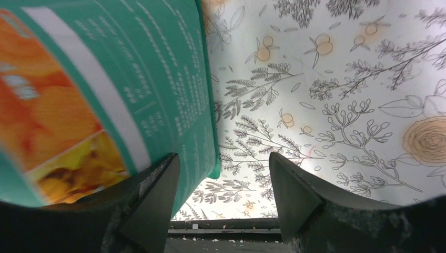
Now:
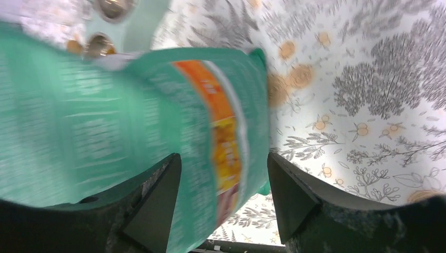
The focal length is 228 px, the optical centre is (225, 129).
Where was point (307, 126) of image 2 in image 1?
[247, 60]
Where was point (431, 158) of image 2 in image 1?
[436, 65]
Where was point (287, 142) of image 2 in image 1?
[227, 89]
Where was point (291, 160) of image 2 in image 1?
[240, 115]
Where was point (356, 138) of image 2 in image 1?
[318, 62]
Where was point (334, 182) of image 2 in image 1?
[300, 132]
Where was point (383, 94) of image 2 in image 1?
out of view
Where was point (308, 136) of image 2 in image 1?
[252, 75]
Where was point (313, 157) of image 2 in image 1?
[265, 103]
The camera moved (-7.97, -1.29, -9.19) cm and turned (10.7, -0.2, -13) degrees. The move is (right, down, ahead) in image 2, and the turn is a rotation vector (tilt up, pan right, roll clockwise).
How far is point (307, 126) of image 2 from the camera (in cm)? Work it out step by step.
Same point in image 1: (247, 60)
Lens distortion: small
With the camera's turn undone = (247, 60) rotated by (-10.7, 0.2, 13) degrees = (257, 111)
Shift in x = 257 - 307 = -50 px
Pixels from centre = 257 - 225 = 32 px
Depth = (focal length * move right - pixels from centre * move ahead) / shift = (228 * (-7.97) - 32 * (-9.19)) / (-50) = (-1817.16 - (-294.08)) / (-50) = -1523.08 / (-50) = 30.5 cm
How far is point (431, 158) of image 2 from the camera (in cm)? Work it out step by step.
Same point in image 1: (436, 65)
Lens distortion: small
With the camera's turn undone = (436, 65) rotated by (-10.7, 0.2, 13) degrees = (438, 157)
Shift in x = 438 - 431 = 7 px, too small to triangulate
Depth by eye ≈ 23.7 cm
